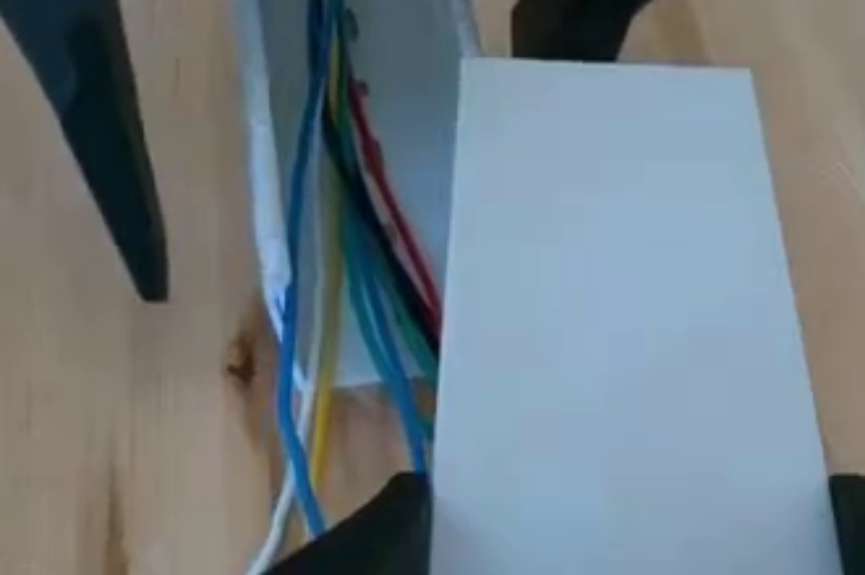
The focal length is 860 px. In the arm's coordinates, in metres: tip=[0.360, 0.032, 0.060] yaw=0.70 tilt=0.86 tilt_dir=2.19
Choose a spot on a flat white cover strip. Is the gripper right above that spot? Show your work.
Flat white cover strip: at (615, 409)
Spot straight below the gripper: (635, 527)
Gap right in the image ≈ -0.004 m
Gap up in the image ≈ 0.010 m
Image right, in the arm's axes = (cos(yaw), sin(yaw)) = (cos(0.70), sin(0.70)) = (0.765, 0.644)
Image up, in the arm's axes = (-sin(yaw), cos(yaw)) = (-0.644, 0.765)
Move = gap right × image right + gap up × image up = -0.004 × (0.765, 0.644) + 0.010 × (-0.644, 0.765) = (-0.010, 0.005) m
New position = tip + move = (0.360, 0.032) + (-0.010, 0.005) = (0.350, 0.037) m
Distance to move = √((-0.010)² + 0.005²) = 0.011 m
Lined up (within 0.02 m)? 0.011 < 0.02, so yes
